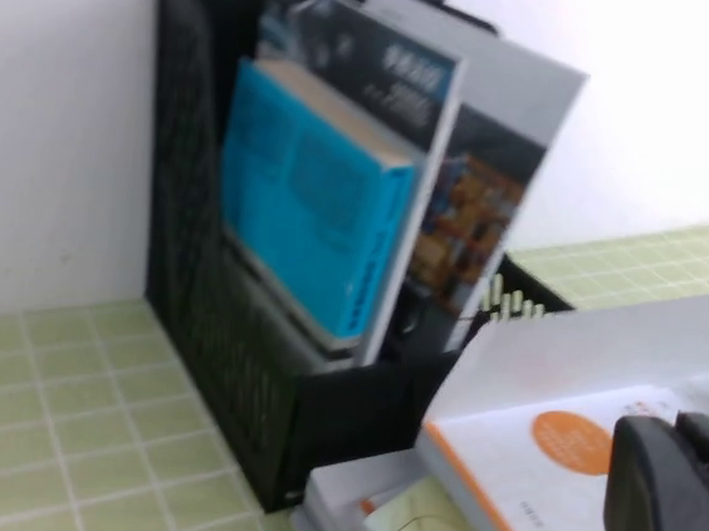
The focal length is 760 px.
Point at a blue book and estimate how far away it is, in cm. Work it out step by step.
Position in the image: (317, 180)
Opposite edges: (283, 304), (334, 90)
Size in the image = √((334 - 283)² + (304 - 90)²) = 220 px
Actual size ≈ 13.5 cm
Distance = focal length × actual size / size in the image = 760 × 13.5 / 220 = 46.6 cm
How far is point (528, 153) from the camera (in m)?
0.479
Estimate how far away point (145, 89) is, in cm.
57.5
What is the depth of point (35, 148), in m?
0.555
